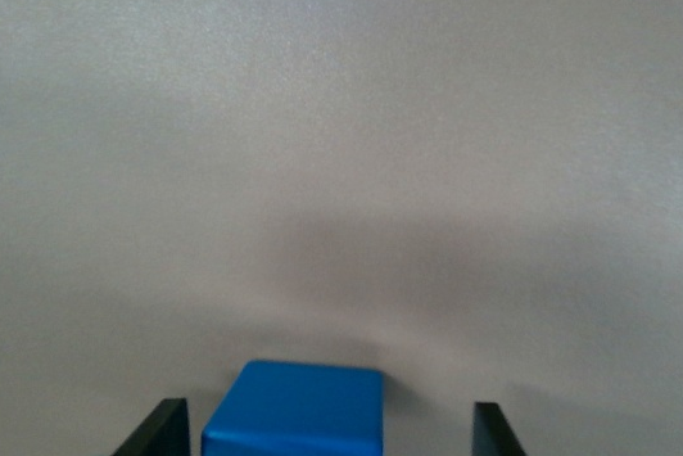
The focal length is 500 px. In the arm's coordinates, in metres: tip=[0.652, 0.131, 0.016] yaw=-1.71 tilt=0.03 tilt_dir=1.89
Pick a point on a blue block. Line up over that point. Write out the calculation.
Blue block: pixel (293, 438)
Where the gripper would land: (336, 415)
Error right in the image: about -0.009 m
Error up in the image: about 0.009 m, ignoring height (the point only appears below the landing spot because of the viewpoint)
Image right, in the arm's axes = (cos(yaw), sin(yaw)) = (cos(-1.71), sin(-1.71)) = (-0.139, -0.990)
Image up, in the arm's axes = (-sin(yaw), cos(yaw)) = (0.990, -0.139)
Move = error right * image right + error up * image up = -0.009 * (-0.139, -0.990) + 0.009 * (0.990, -0.139) = (0.010, 0.008) m
Goal = tip + move = (0.652, 0.131) + (0.010, 0.008) = (0.662, 0.139) m
Distance to move = sqrt(0.010^2 + 0.008^2) = 0.013 m
Lined up already (within 0.02 m)? 0.013 < 0.02, so yes
